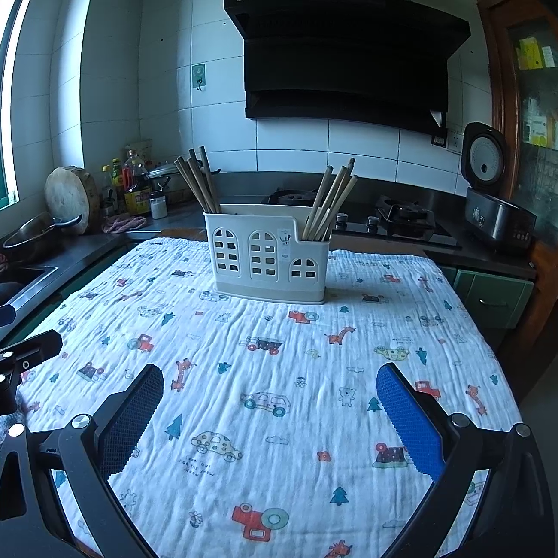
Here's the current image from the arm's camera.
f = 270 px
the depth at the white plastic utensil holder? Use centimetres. 39.8 centimetres
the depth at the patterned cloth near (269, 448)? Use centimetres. 21.8 centimetres
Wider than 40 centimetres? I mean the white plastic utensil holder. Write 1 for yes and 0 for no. 0
